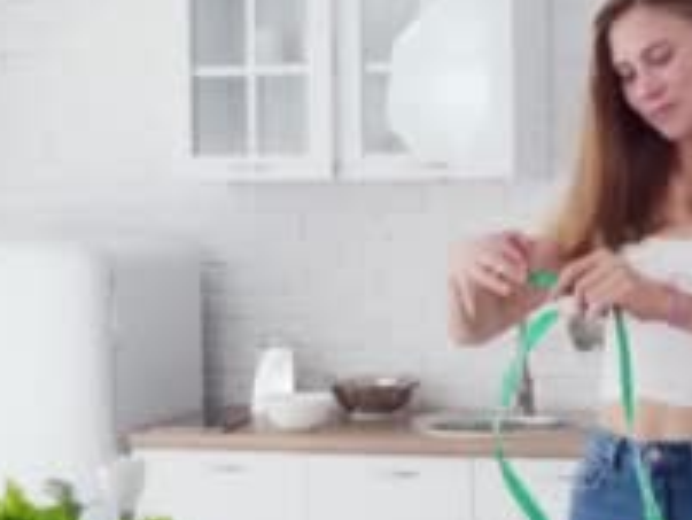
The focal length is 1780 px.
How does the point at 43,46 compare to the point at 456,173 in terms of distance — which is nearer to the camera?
the point at 456,173

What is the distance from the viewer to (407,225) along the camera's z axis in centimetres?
481

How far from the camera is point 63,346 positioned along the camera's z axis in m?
4.46

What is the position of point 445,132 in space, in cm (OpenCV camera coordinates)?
(25, -31, 441)

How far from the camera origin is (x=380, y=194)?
4.83m

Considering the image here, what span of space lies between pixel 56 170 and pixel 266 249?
661 mm

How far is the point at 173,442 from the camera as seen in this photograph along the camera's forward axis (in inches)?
174

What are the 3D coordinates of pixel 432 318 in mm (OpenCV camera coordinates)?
(229, 156, 4778)

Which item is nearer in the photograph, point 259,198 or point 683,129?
point 683,129

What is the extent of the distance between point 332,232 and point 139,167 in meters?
0.59

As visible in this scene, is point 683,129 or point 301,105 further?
point 301,105

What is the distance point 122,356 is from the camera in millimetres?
4508

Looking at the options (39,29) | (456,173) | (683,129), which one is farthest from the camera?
(39,29)

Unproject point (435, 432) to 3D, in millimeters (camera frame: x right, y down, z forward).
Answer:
(215, 416, 4303)

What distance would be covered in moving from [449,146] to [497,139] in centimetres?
13

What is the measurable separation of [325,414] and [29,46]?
4.83 feet

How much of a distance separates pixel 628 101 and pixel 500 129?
188 cm

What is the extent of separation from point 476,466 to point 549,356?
1.99 feet

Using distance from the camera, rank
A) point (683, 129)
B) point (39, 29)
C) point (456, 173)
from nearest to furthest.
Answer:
point (683, 129) < point (456, 173) < point (39, 29)

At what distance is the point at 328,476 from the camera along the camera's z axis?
4278 mm

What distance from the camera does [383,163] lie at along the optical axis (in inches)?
174

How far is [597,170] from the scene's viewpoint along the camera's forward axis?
2.50m

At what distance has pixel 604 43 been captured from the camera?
242cm
